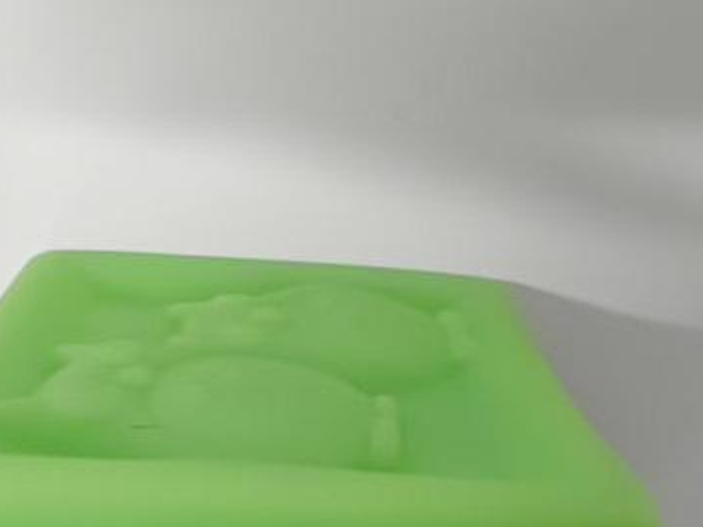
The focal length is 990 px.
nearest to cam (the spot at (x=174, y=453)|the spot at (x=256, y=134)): the spot at (x=174, y=453)
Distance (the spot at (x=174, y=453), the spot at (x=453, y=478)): 22mm
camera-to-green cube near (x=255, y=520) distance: 73mm
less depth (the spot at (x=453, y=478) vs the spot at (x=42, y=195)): the spot at (x=453, y=478)
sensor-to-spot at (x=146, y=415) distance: 82mm
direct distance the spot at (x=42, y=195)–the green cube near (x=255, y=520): 48mm
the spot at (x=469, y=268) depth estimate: 109mm
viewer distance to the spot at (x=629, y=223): 109mm
